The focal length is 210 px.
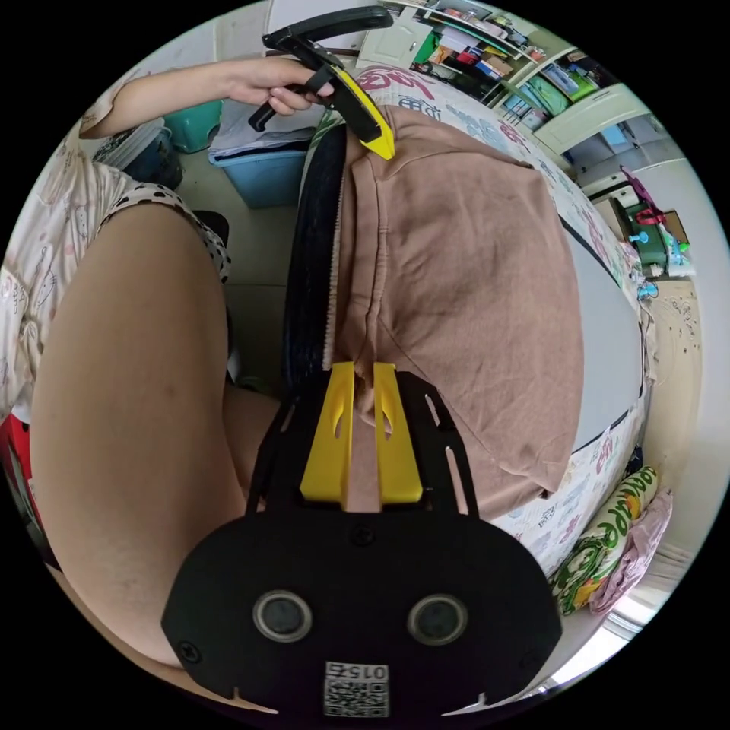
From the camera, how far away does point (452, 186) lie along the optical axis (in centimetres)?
18.3
